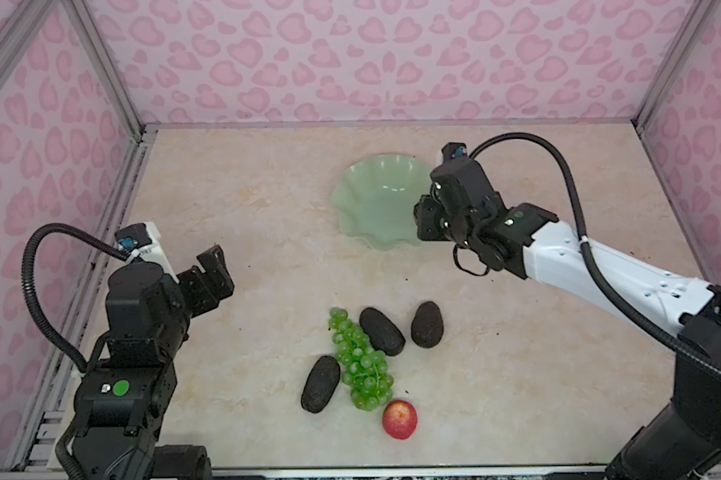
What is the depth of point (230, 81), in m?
1.172
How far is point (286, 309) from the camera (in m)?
0.947
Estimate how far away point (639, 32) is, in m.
1.083
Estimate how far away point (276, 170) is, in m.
1.160
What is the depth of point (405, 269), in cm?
99.5
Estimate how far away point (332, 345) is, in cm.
89.8
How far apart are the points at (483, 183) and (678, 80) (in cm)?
73.2
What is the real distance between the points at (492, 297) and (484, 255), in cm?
34.9
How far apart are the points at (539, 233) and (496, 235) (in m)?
0.048
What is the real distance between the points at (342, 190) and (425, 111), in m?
0.322
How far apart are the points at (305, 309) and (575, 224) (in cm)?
52.6
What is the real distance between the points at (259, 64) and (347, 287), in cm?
51.4
